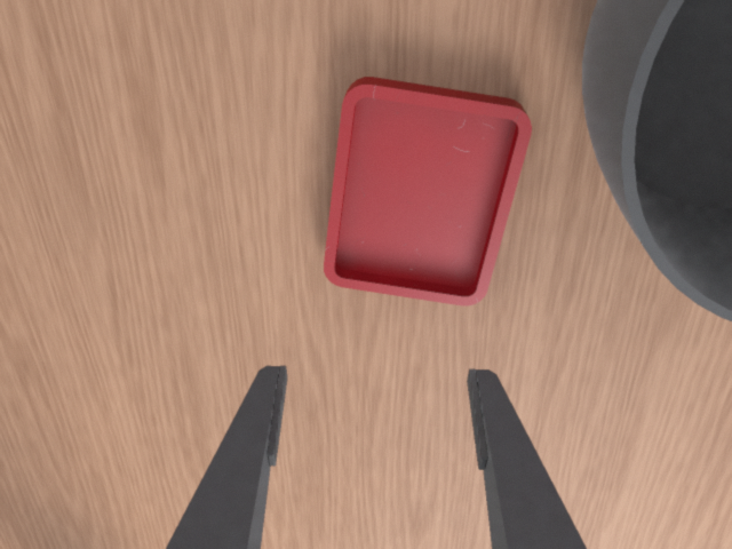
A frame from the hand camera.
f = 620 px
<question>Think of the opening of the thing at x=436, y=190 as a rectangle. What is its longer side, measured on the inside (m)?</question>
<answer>0.08</answer>
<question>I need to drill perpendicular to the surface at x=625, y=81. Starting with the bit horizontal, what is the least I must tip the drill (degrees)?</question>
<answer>0</answer>
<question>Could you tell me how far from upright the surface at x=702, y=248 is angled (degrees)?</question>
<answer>5</answer>
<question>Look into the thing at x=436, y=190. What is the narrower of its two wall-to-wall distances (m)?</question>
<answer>0.06</answer>
